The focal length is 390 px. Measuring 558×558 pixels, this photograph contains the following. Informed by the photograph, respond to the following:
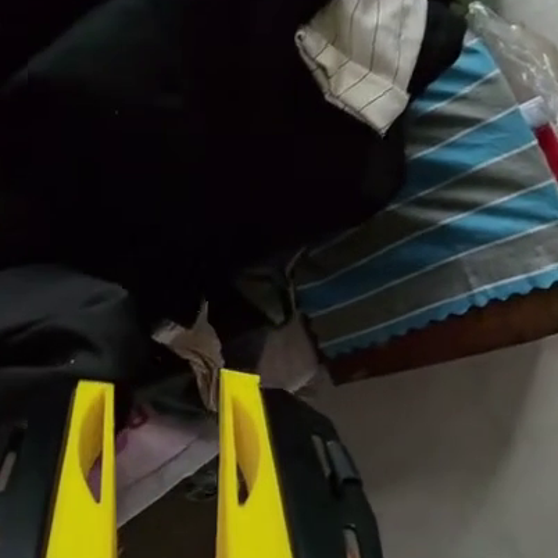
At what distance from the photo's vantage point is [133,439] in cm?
46.7

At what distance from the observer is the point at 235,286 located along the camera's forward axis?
55.8cm

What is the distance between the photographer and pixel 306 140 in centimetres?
42.1

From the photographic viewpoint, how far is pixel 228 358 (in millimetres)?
543

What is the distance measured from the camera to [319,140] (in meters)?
0.439
